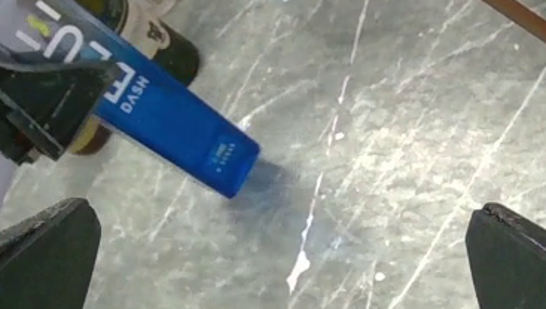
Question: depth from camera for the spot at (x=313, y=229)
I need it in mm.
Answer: 592

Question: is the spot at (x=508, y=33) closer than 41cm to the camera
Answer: No.

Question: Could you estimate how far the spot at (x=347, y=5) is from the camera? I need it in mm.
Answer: 660

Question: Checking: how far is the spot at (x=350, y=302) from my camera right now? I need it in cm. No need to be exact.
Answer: 55

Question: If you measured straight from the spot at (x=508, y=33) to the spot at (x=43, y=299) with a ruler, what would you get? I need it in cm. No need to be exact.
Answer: 50

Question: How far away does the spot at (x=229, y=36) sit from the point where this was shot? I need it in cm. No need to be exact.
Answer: 75

